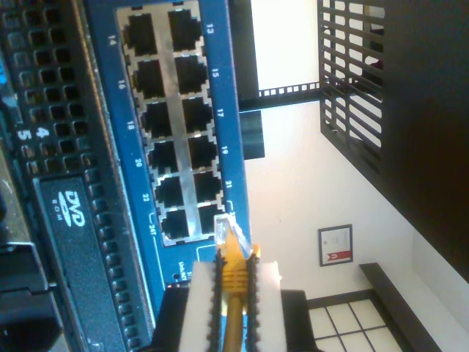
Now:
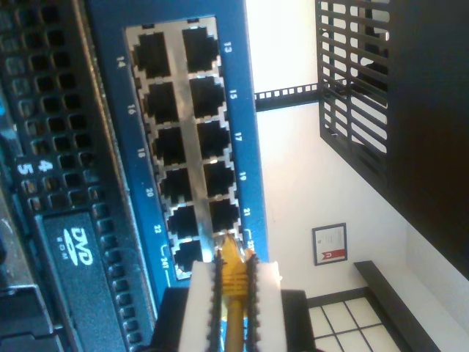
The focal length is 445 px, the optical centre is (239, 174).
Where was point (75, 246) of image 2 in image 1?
[69, 208]
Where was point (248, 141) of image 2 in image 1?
[230, 118]
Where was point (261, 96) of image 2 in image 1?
[266, 93]
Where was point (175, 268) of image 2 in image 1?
[162, 235]
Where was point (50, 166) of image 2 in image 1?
[47, 133]
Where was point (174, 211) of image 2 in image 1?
[161, 181]
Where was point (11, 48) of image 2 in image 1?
[13, 25]
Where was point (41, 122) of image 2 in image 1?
[39, 93]
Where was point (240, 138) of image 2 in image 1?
[222, 114]
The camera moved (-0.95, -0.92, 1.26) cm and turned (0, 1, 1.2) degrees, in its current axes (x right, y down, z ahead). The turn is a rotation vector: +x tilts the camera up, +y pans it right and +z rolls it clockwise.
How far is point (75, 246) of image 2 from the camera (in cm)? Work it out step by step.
Same point in image 1: (69, 208)
Lens distortion: small
Without the rotation = (69, 208) rotated by (0, -1, -1.2) degrees = (61, 212)
Disparity in y = 212 - 246 = -34 px
Pixels from centre = 212 - 174 = 38 px
Depth = (focal length * move down - pixels from centre * move ahead) / disparity = (445 * (-0.92) - 38 * 1.26) / (-34) = (-409.4 - 47.88) / (-34) = -457.28 / (-34) = 13.4 cm
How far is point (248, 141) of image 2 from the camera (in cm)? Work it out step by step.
Same point in image 1: (230, 118)
Lens distortion: small
Without the rotation = (230, 118) rotated by (0, -1, -1.2) degrees = (221, 118)
Disparity in x = 221 - 248 = -27 px
Pixels from centre = 221 - 239 = -18 px
Depth = (focal length * move right - pixels from centre * move ahead) / disparity = (445 * (-0.95) - (-18) * 1.26) / (-27) = (-422.75 - (-22.68)) / (-27) = -400.07 / (-27) = 14.8 cm
